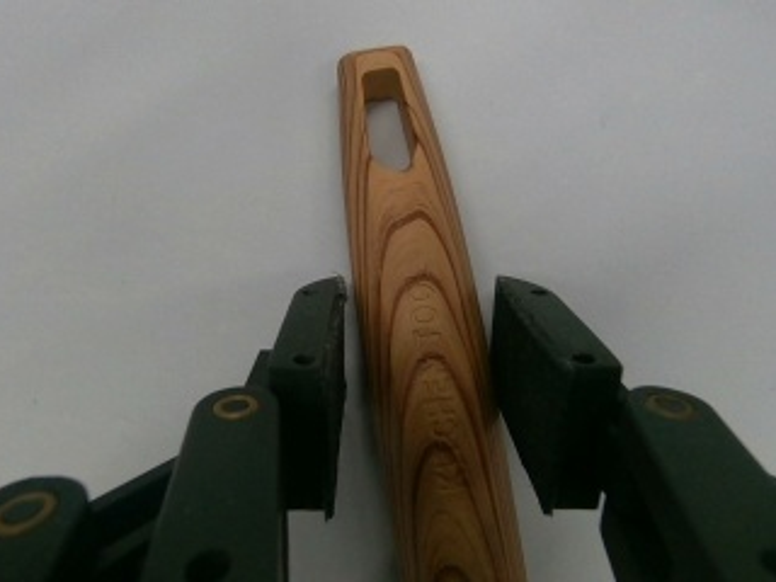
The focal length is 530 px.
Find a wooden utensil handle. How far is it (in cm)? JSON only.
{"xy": [437, 418], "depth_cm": 8.3}
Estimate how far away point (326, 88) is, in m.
0.12
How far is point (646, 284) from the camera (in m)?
0.11
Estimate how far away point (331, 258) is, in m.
0.11
